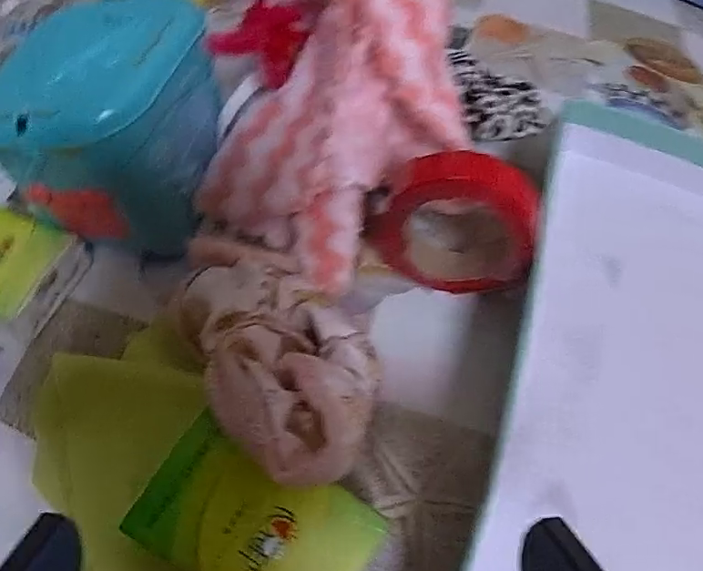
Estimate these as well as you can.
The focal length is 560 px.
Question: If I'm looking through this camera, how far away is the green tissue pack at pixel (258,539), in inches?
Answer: 5.4 in

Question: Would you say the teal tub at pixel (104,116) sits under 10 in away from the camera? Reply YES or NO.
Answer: YES

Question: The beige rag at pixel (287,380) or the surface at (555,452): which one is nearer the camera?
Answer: the beige rag at pixel (287,380)

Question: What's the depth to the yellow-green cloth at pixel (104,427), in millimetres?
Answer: 163 mm

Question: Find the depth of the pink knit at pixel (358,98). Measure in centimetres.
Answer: 18.6 cm

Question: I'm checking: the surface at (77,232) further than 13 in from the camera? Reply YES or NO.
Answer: NO

